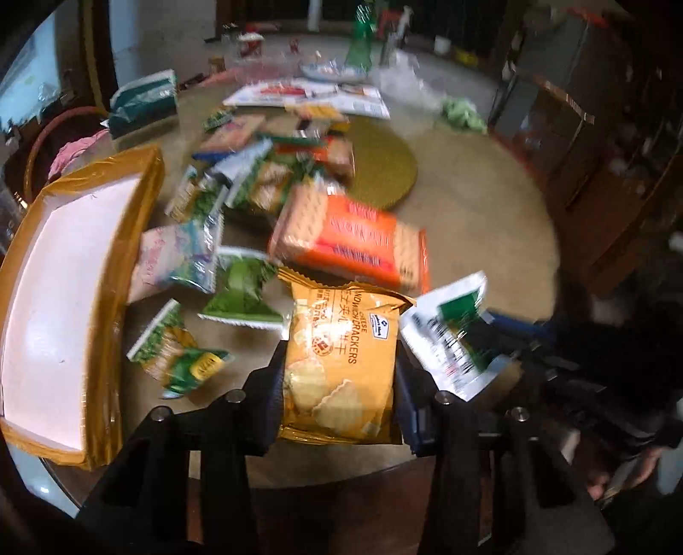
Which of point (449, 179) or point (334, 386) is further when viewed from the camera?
point (449, 179)

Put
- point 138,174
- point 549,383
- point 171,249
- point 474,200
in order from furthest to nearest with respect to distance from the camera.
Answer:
point 474,200 → point 138,174 → point 171,249 → point 549,383

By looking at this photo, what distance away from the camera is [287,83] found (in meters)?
0.476

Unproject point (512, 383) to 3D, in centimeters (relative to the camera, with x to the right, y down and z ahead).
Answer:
(16.5, 9.6, 19.6)

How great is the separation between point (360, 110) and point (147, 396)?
1.711 ft

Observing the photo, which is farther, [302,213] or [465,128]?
[465,128]

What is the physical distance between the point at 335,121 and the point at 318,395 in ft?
1.180

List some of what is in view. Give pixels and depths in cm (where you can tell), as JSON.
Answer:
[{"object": "shallow box", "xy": [64, 308]}, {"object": "yellow cracker bag", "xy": [337, 359], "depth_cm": 9.8}, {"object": "orange cracker pack", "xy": [354, 243], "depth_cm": 17.9}]

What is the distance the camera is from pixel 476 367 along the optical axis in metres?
0.150

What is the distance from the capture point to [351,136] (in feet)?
1.148

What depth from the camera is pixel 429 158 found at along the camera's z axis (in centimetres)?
38.3

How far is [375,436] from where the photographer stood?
91mm

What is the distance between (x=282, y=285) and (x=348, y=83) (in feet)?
1.909

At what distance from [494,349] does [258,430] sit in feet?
0.449

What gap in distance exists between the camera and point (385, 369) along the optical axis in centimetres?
9.9

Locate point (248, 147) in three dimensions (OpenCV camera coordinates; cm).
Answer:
(-9.9, -14.9, 25.1)

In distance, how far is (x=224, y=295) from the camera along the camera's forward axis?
152 mm

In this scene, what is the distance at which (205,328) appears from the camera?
0.194 metres
